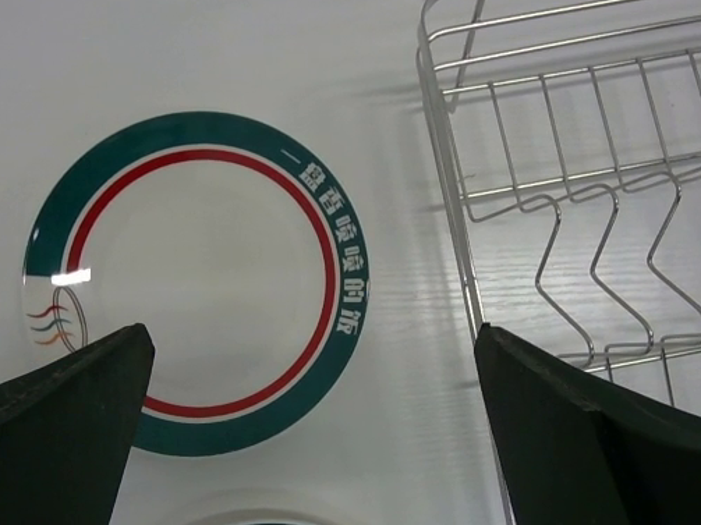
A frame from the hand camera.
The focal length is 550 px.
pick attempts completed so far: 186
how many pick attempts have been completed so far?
186 pick attempts have been completed so far.
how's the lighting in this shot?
it's fairly dim and grayish, with a bright glare spot on the left.
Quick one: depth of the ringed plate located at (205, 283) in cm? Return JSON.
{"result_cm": 32.5}
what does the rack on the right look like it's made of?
it looks like it's made of shiny metal wire.
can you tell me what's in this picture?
a plate with green and red rings sits on a white surface next to a silver wire rack, with two dark gripper fingers reaching in from the bottom corners.
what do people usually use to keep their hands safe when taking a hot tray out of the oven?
oven mitts
